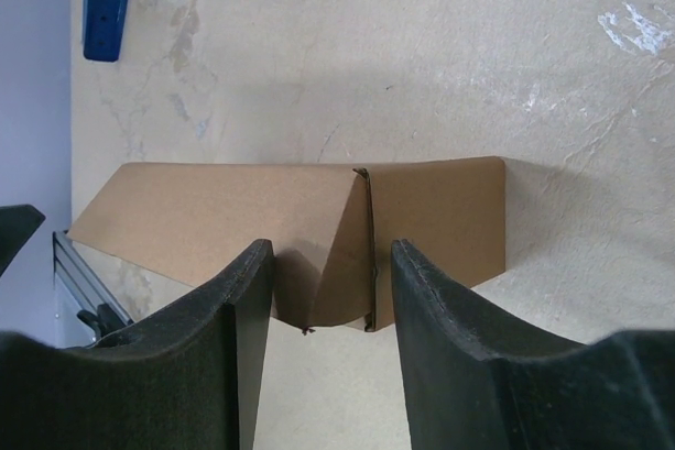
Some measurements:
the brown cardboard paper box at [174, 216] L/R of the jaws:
Left
